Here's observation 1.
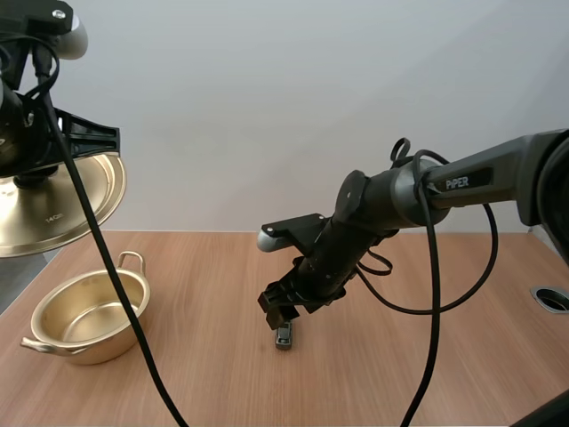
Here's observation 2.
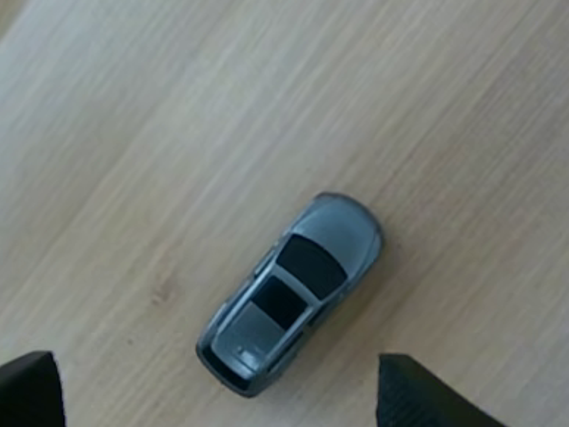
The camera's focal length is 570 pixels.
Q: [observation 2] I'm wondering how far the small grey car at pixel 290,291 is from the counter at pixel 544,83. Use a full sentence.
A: A string stretched from the counter at pixel 544,83 to the small grey car at pixel 290,291 would measure 10.1 centimeters.
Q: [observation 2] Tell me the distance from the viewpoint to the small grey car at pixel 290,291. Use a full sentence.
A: The estimated depth of the small grey car at pixel 290,291 from the camera is 16.1 centimeters.
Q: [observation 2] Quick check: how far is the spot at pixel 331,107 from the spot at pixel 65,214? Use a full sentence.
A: Measured point to point, the spot at pixel 331,107 and the spot at pixel 65,214 are 9.9 centimeters apart.
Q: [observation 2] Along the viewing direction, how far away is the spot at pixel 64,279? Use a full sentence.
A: The spot at pixel 64,279 appears at a camera distance of 19.7 centimeters.
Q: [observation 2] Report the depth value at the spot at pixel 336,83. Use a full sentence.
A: Seen from the camera, the spot at pixel 336,83 lies at a depth of 18.7 centimeters.
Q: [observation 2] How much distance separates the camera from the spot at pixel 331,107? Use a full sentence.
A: The z-distance from the camera to the spot at pixel 331,107 is 18.7 centimeters.
